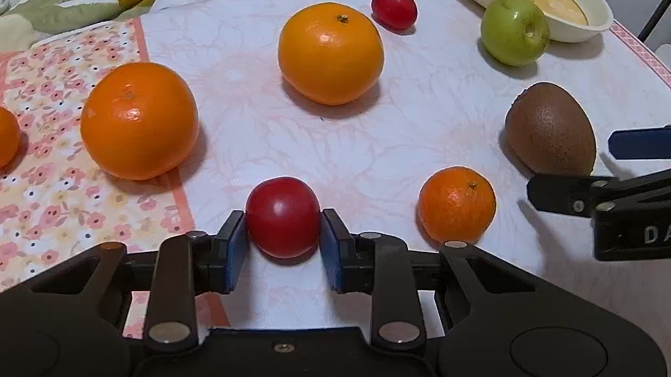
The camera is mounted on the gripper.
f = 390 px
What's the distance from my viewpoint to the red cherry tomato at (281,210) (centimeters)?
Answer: 14.2
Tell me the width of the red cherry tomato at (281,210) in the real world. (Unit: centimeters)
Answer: 2.8
